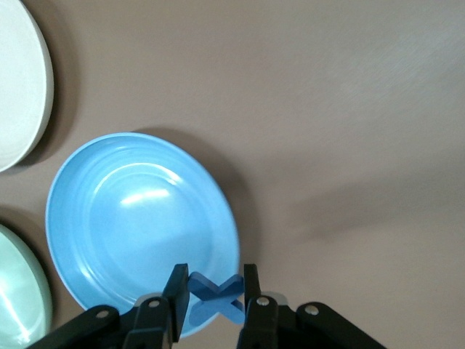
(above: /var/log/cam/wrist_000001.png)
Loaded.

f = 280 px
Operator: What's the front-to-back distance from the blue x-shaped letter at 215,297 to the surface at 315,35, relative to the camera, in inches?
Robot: Around 2.9 in deeper.
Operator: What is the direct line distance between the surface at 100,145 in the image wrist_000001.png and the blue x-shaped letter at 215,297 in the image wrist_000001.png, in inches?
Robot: It comes to 7.1 in.
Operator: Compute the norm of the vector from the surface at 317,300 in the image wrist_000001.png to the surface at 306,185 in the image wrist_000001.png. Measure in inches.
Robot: Looks like 4.1 in.
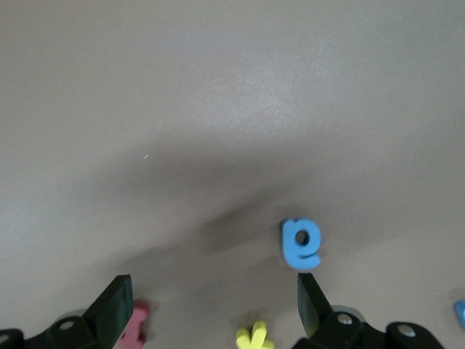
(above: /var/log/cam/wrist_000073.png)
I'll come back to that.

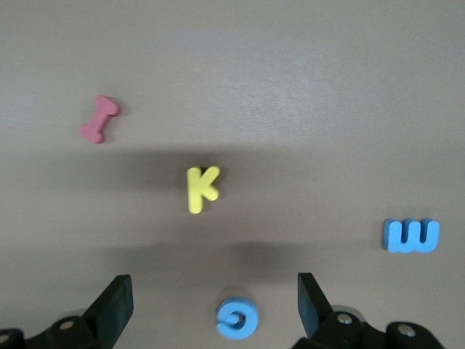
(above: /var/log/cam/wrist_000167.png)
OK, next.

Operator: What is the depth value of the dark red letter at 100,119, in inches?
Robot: I'd say 7.5 in.
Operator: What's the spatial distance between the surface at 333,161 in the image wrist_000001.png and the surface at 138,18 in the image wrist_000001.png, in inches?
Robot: Somewhere around 8.2 in.
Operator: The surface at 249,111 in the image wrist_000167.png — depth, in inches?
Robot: 7.7 in.
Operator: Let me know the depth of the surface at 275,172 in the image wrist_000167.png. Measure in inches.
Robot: That's 8.0 in.
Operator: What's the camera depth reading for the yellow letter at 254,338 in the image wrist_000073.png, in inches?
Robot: 7.5 in from the camera.
